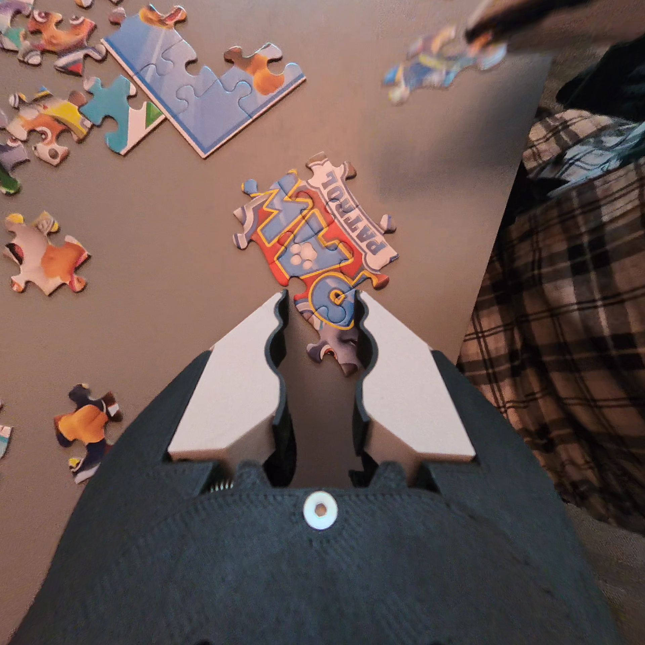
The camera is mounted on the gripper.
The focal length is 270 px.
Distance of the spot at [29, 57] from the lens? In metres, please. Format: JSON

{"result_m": 0.163}

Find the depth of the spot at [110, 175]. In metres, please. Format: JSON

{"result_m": 0.159}

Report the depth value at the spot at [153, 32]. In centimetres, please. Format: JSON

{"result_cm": 16.5}

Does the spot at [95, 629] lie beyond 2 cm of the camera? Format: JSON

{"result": true}

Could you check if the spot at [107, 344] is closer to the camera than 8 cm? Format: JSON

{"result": false}

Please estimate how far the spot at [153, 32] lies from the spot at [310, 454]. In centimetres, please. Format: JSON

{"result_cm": 26.8}

